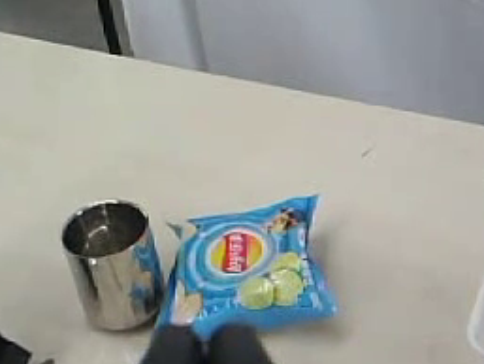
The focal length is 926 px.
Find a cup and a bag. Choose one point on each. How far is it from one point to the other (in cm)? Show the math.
Cup: pixel (115, 267), depth ≈ 66.7 cm
Bag: pixel (254, 262), depth ≈ 68.0 cm
Gap across the image ≈ 10.1 cm
Depth gap = 68.0 - 66.7 = 1.3 cm
Total distance = √(gap across the image² + depth gap²) = √(10.1² + 1.3²) = 10.2 cm
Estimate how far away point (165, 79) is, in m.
1.007
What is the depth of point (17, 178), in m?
0.905
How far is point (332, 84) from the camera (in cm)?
139.5
